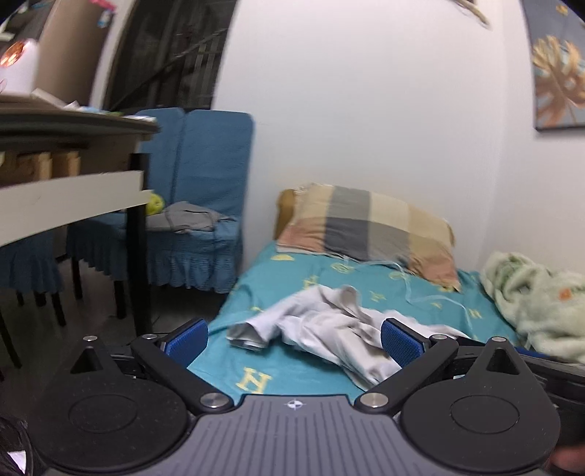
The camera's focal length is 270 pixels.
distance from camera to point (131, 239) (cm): 65.6
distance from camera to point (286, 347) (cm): 43.2
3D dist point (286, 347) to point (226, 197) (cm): 100.4
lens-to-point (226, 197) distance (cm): 127.7
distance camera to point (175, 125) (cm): 113.3
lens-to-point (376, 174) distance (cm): 122.0
